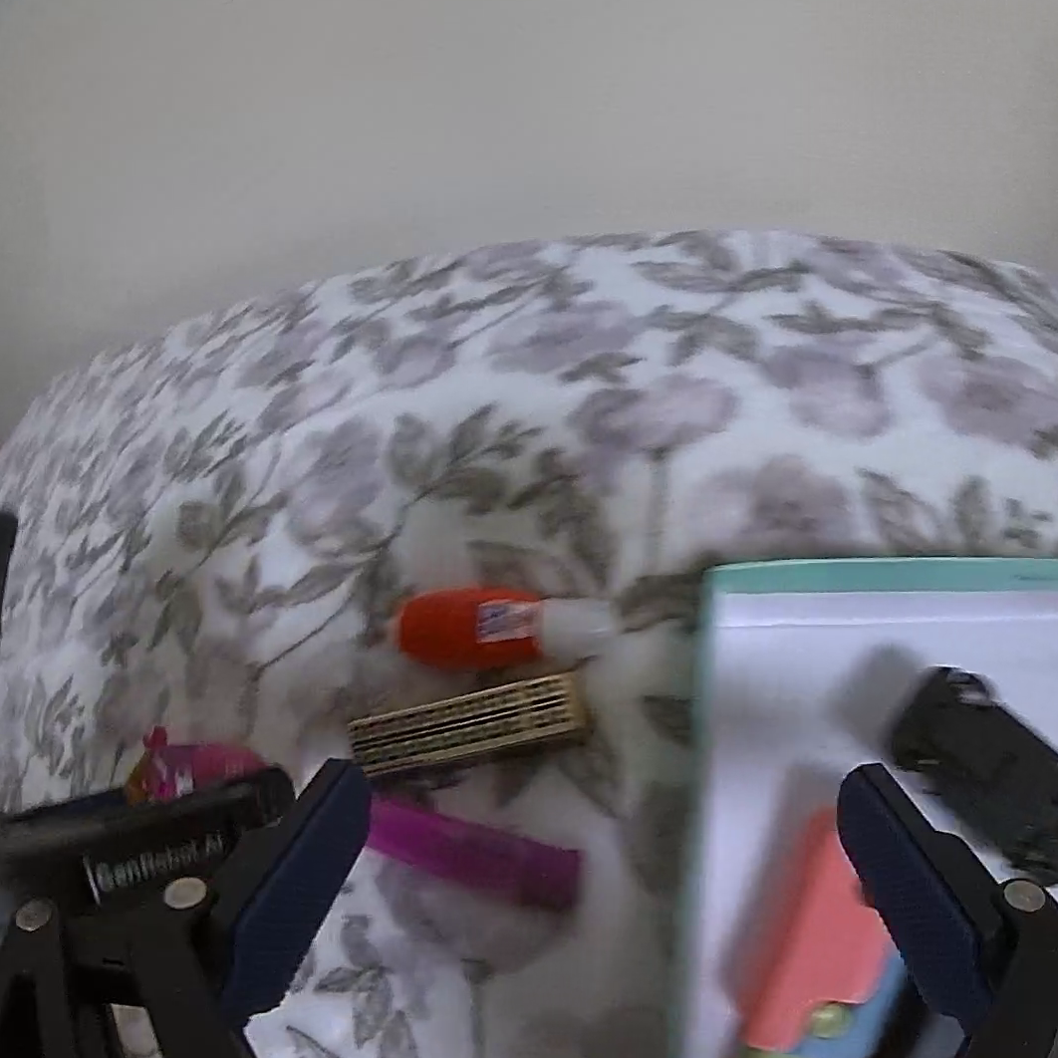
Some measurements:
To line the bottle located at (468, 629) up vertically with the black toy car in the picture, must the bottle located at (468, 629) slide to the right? Yes.
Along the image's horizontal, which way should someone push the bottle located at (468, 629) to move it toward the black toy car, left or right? Right.
